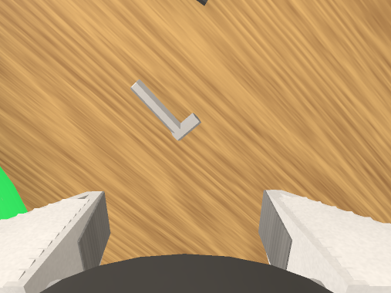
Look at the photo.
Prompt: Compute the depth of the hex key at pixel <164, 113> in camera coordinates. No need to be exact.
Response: roughly 14 cm

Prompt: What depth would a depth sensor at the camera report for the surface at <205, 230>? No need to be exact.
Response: roughly 17 cm

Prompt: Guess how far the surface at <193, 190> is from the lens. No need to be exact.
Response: roughly 16 cm

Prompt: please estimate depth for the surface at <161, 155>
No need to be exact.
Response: roughly 15 cm

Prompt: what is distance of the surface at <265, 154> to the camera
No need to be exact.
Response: roughly 15 cm

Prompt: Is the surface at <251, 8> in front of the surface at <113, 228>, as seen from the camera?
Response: yes

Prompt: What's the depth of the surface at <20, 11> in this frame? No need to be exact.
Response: roughly 12 cm

